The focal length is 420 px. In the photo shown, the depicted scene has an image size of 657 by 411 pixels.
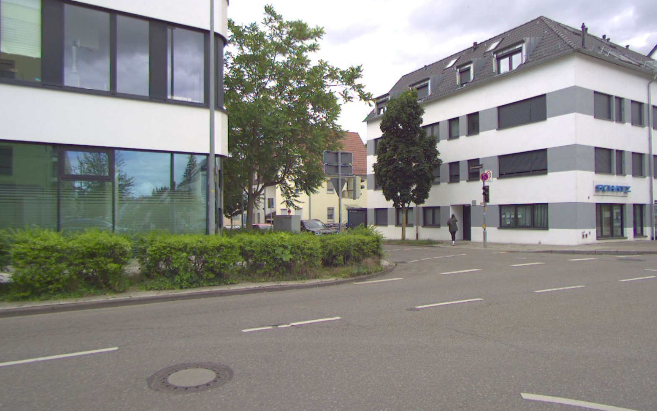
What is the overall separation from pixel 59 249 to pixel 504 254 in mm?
14105

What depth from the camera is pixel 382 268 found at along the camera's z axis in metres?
12.7

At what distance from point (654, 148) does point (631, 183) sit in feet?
11.4

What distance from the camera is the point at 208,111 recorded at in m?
13.0

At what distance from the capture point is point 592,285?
338 inches

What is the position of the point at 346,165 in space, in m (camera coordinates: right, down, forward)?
(0.73, -1.61, 17.55)

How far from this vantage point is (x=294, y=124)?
16.9 metres

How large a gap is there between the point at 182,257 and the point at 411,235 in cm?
1993

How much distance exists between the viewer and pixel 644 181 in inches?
977

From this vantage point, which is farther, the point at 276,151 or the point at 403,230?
the point at 403,230

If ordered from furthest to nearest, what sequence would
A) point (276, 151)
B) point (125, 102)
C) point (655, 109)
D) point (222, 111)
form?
point (655, 109) > point (276, 151) > point (222, 111) > point (125, 102)

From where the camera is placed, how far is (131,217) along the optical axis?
11781 millimetres

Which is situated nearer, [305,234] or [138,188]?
[305,234]

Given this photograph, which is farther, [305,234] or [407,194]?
[407,194]

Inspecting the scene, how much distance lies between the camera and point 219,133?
43.4ft

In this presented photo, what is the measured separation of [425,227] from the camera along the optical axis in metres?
29.3

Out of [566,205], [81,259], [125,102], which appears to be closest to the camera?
[81,259]

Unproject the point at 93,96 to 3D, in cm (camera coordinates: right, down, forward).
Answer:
(-649, -287, 1119)

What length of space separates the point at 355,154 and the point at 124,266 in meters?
40.4

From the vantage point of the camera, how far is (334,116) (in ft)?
60.1

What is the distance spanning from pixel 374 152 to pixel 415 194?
8.14m

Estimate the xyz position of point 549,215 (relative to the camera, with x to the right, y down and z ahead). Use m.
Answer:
(11.38, 0.50, 22.03)

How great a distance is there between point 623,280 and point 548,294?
3.03 metres
